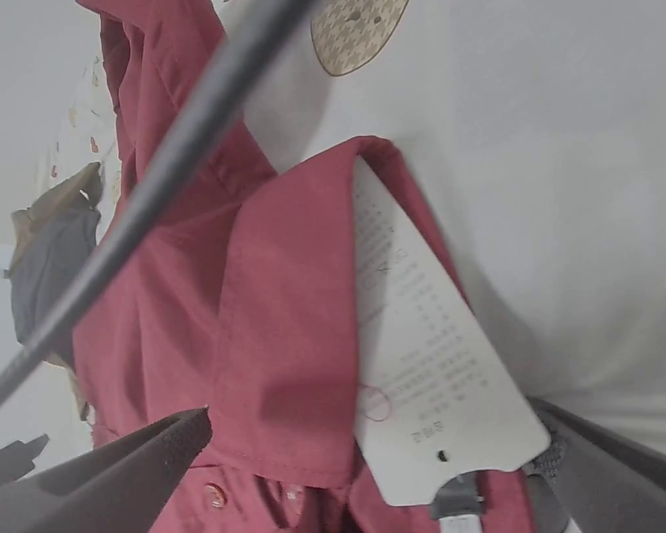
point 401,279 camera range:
90 mm
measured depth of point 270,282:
104 mm
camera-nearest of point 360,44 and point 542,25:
Point 542,25
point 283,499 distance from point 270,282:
76 mm
